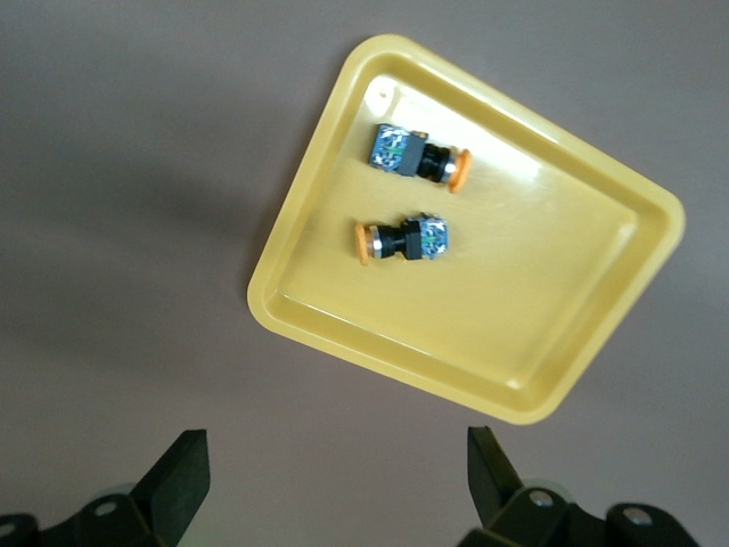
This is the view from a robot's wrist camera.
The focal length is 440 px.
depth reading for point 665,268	43.4 cm
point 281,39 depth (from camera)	33.8 cm
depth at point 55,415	43.9 cm
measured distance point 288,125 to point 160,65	10.6 cm
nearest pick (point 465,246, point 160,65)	Point 160,65
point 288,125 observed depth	36.1 cm
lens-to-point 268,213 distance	38.5 cm
